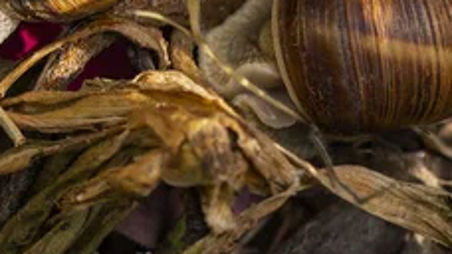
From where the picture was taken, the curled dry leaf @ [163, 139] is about 0.276 m away.
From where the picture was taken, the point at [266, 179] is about 0.277 m away.
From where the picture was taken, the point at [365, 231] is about 0.318 m away.
